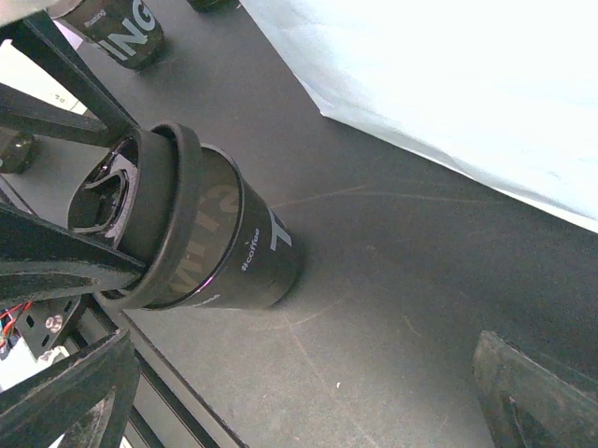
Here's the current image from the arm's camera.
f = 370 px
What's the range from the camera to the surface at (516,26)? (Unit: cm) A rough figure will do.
10 centimetres.
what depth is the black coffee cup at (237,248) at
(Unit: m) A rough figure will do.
0.17 metres.
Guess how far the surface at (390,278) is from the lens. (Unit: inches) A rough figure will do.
9 inches.
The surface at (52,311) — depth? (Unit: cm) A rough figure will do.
33 centimetres.
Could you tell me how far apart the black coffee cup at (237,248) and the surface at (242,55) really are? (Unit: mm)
257 millimetres.
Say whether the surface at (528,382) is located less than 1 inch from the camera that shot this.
No.
